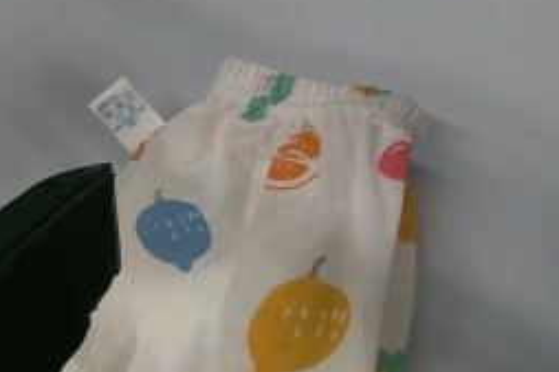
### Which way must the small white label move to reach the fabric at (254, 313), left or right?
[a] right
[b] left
a

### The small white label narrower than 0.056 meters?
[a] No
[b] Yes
b

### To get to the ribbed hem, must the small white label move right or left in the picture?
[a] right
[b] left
a

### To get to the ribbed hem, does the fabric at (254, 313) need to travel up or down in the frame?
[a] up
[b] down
a

